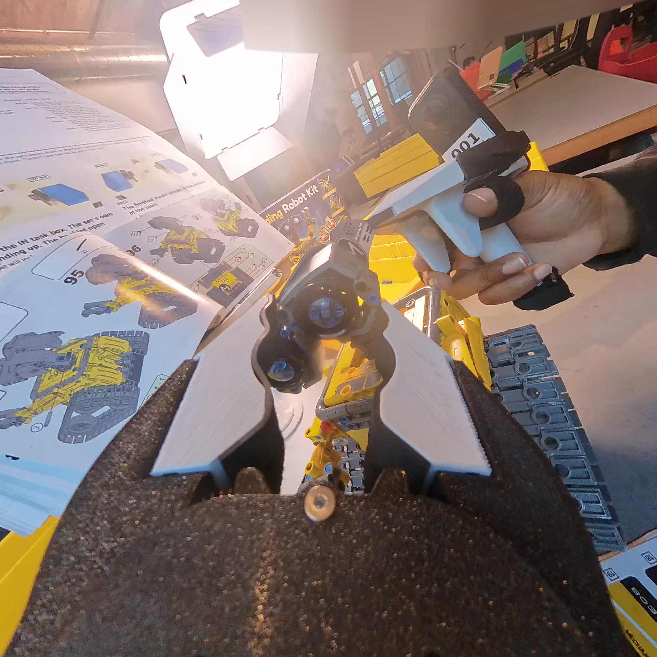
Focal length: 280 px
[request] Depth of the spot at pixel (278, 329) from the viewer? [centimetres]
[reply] 12.2 centimetres or so.
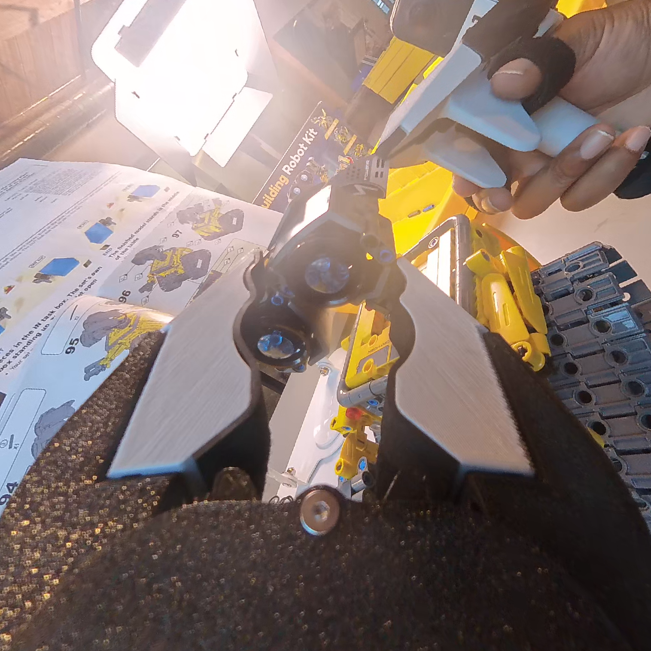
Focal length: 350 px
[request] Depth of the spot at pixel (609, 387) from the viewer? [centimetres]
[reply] 14.3 centimetres or so.
